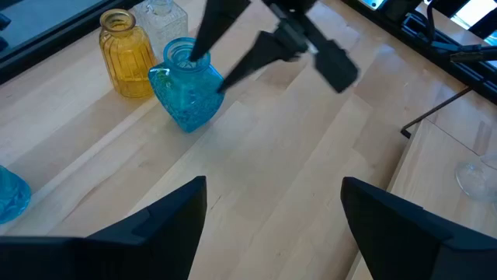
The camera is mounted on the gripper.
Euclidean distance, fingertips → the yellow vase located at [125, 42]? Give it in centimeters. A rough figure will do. 27 cm
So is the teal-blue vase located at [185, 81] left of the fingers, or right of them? left
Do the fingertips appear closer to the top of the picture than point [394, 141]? no
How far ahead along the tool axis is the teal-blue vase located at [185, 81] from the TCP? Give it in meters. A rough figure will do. 0.18 m
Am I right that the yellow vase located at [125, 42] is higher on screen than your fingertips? yes
